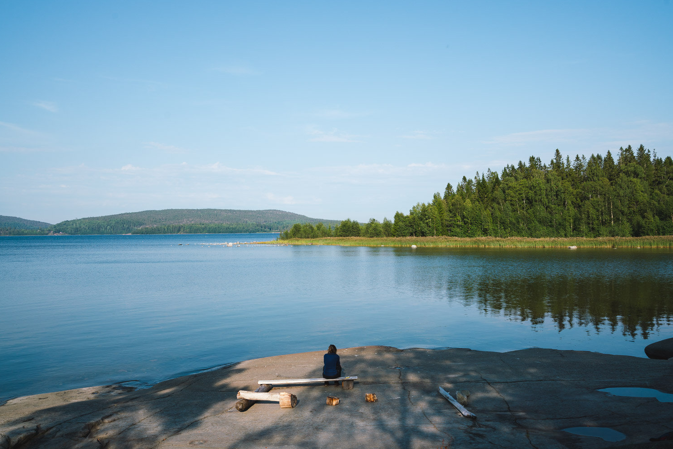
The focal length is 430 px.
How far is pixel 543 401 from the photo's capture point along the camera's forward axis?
11.2 m

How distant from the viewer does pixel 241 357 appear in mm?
19495

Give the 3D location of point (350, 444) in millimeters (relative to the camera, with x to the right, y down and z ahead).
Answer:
(292, 4529, 8805)

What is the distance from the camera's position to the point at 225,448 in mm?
8810

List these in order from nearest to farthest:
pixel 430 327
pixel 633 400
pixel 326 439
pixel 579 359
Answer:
1. pixel 326 439
2. pixel 633 400
3. pixel 579 359
4. pixel 430 327

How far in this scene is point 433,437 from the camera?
29.6 feet

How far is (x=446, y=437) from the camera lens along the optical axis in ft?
29.6

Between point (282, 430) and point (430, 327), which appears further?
point (430, 327)

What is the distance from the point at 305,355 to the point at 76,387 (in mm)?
8523

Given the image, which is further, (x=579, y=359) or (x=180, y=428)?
(x=579, y=359)

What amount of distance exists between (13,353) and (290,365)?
14.4 metres

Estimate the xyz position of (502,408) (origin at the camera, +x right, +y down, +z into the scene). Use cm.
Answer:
(417, 463, 1074)

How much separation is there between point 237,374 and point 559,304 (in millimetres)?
24116

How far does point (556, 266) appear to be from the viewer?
180 feet

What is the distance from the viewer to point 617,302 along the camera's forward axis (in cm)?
2985

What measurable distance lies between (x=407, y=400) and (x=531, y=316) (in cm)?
1831

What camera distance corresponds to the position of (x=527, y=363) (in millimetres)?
15125

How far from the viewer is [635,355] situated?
1775 cm

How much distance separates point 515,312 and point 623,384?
16.0 metres

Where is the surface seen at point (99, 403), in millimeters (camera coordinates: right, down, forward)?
(-6912, 5225, 12445)

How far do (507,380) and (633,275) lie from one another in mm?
39419

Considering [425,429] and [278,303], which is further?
[278,303]

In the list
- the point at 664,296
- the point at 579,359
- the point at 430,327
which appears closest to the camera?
the point at 579,359
